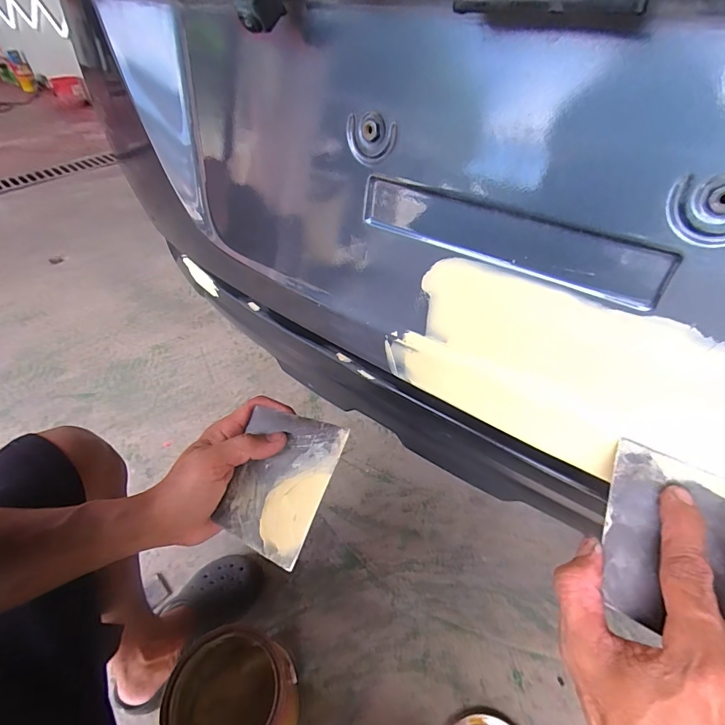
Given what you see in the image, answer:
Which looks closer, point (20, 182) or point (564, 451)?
point (564, 451)

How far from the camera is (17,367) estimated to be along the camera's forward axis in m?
1.170

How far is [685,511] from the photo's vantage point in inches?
9.34

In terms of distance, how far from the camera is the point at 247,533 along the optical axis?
34.5 cm

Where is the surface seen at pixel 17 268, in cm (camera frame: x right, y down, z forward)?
(-131.2, -35.7, 158.6)

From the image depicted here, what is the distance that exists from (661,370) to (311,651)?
2.360 feet

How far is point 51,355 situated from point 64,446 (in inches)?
39.96

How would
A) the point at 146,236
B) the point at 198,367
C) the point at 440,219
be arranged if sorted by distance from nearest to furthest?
the point at 440,219 < the point at 198,367 < the point at 146,236

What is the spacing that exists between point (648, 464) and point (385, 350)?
0.667 feet

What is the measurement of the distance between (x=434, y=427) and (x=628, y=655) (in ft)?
0.797

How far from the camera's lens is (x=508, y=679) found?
2.223 feet

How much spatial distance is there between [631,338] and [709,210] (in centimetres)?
7.5

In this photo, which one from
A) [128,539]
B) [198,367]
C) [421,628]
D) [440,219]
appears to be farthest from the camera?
[198,367]

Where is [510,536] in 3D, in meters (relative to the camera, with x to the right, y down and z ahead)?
(0.301, 0.352, 0.844)

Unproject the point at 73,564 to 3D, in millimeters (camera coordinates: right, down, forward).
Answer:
(-236, 165, 339)

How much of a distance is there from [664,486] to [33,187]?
111.97 inches

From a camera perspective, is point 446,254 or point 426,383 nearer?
point 446,254

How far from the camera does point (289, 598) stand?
30.13 inches

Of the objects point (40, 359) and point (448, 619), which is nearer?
point (448, 619)

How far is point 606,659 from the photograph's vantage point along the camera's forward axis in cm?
22.2

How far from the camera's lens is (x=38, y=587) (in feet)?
1.118

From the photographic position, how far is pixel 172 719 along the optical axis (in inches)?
21.25

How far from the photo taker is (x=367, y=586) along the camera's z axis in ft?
2.547
